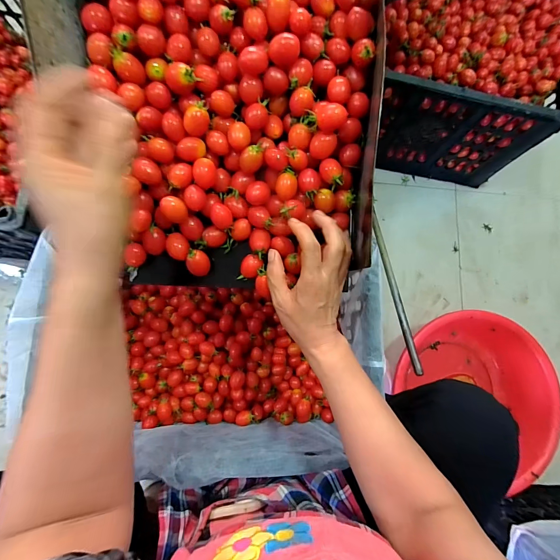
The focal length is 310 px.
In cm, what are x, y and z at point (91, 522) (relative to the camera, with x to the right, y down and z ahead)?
(-13.6, 17.6, 23.8)

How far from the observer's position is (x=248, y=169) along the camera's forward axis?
33.2cm

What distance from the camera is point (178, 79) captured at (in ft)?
0.983

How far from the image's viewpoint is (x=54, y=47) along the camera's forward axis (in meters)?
0.272

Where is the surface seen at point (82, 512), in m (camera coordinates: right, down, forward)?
(-0.140, 0.167, 0.236)

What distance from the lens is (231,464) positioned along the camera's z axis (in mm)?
420

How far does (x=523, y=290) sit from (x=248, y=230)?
0.760 metres

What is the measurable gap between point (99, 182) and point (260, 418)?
0.473m

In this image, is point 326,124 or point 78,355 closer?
point 78,355

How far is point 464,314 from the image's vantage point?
62.7cm

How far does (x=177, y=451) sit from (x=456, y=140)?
775 millimetres

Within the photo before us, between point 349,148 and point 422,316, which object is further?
point 422,316

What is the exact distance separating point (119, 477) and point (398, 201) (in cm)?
74.1

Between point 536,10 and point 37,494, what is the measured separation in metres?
0.963

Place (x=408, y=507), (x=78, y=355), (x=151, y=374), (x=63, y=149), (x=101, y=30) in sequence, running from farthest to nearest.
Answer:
(x=151, y=374), (x=101, y=30), (x=408, y=507), (x=78, y=355), (x=63, y=149)

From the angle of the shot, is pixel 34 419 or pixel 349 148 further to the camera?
pixel 349 148

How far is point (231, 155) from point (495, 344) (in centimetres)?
69.4

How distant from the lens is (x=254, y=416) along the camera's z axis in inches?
22.00

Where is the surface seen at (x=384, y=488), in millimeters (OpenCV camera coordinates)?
(98, 194, 286)

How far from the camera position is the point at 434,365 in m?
0.706

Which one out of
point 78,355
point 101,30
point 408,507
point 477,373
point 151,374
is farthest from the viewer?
point 477,373

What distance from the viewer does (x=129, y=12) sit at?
0.971 ft

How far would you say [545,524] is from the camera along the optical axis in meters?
0.513
